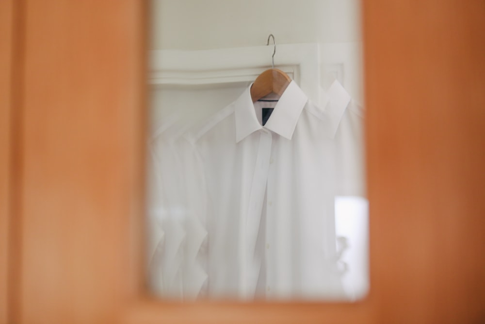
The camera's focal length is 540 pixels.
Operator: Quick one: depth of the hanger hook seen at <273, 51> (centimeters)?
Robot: 118.5
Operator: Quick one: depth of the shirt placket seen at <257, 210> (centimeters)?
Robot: 117.1
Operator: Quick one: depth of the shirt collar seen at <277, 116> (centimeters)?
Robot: 141.6
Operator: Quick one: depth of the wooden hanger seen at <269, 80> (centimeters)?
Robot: 131.8
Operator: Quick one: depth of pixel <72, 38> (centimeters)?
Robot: 96.8
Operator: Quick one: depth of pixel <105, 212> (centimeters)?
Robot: 94.2
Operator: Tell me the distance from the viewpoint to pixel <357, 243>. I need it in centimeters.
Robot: 94.2
